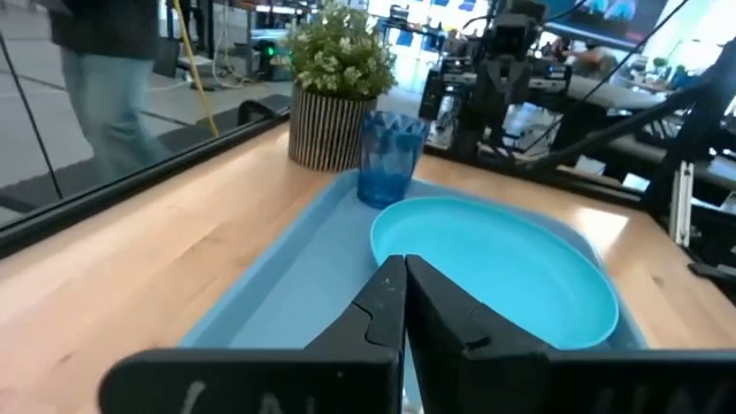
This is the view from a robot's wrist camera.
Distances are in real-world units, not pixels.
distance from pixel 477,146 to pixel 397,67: 26.2 cm
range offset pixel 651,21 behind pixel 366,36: 69.7 cm
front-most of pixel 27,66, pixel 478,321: Pixel 478,321
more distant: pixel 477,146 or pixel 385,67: Pixel 477,146
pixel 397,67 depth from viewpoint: 54.0 cm
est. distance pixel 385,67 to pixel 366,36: 4.8 cm
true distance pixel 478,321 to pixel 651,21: 157.5 cm
